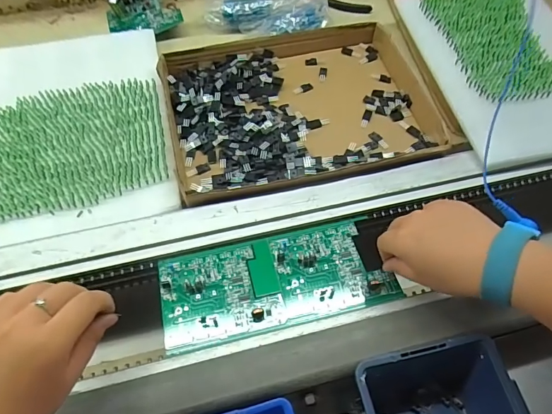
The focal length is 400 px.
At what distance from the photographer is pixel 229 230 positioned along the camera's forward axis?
0.40 metres

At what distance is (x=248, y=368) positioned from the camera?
322 millimetres

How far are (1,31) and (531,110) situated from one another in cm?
74.1

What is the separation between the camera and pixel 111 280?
0.39 meters

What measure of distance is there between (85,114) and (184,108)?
0.12 metres

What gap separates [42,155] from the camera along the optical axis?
46.0cm

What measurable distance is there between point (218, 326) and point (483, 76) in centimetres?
43.4

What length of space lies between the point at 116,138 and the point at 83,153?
0.04m

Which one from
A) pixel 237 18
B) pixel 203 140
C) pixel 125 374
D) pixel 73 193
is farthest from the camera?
pixel 237 18

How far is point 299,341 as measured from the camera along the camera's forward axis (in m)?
0.33

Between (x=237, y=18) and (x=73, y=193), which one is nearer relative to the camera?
(x=73, y=193)

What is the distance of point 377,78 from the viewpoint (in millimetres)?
543

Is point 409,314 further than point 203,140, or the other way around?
point 203,140

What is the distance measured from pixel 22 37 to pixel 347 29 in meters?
0.48

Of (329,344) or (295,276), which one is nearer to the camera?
(329,344)

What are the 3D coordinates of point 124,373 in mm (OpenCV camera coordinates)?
(-124, 136, 323)

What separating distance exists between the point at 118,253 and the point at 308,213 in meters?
0.20

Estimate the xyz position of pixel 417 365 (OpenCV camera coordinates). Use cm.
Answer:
(12.9, 14.4, 36.0)

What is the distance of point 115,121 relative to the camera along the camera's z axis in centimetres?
48.7

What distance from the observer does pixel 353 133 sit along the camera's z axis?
49.1cm

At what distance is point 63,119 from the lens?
48.7cm

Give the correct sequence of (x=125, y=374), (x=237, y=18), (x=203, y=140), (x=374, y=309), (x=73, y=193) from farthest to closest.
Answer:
(x=237, y=18) → (x=203, y=140) → (x=73, y=193) → (x=374, y=309) → (x=125, y=374)

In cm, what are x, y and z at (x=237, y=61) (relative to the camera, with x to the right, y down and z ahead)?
(-5.2, -19.8, 53.7)
